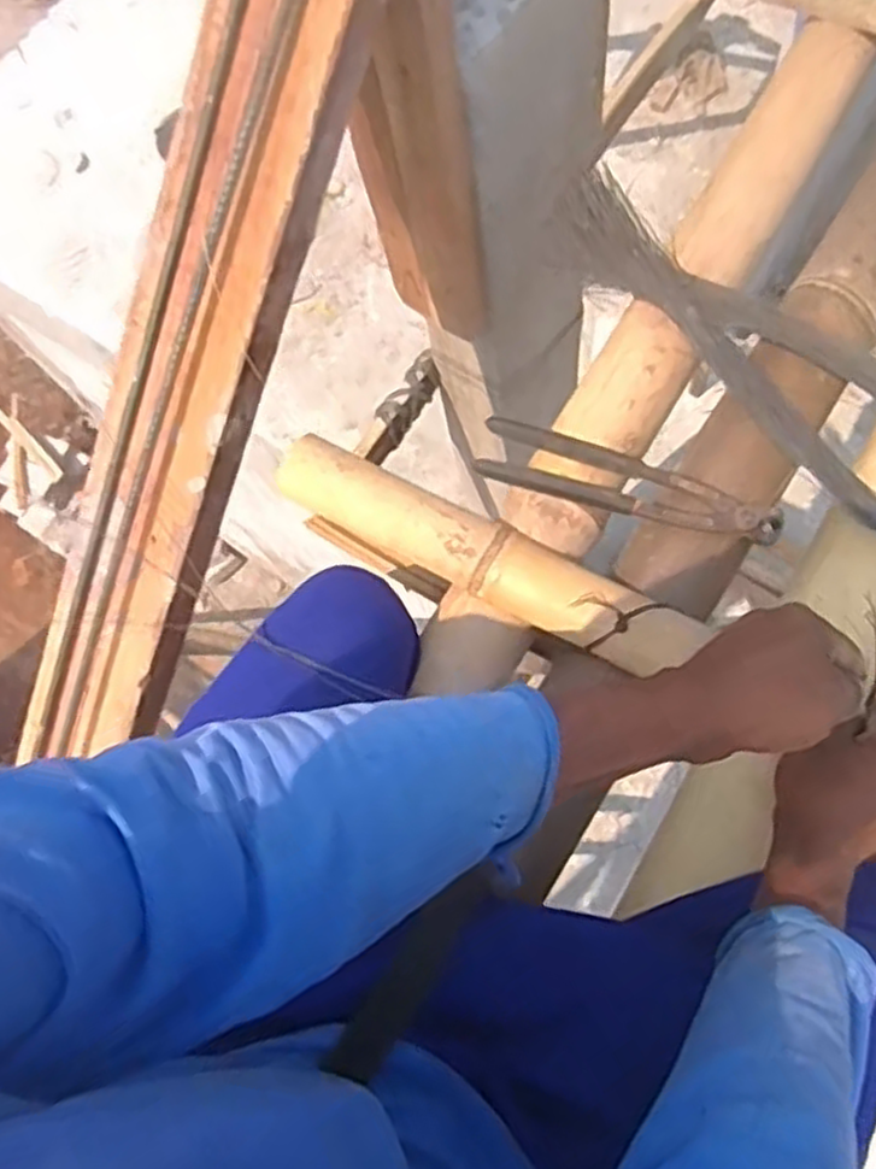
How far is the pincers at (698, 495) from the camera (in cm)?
64.6
